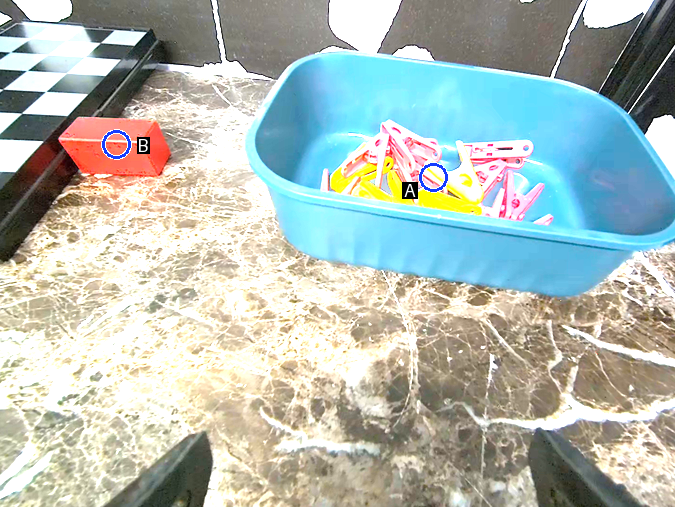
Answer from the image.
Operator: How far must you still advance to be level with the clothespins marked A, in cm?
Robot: 19.6 centimetres
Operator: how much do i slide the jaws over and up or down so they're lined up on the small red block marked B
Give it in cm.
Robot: left by 18.3 centimetres and up by 5.6 centimetres
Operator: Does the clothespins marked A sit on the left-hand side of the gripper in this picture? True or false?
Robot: false
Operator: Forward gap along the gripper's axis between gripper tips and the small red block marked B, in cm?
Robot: 18.1 centimetres
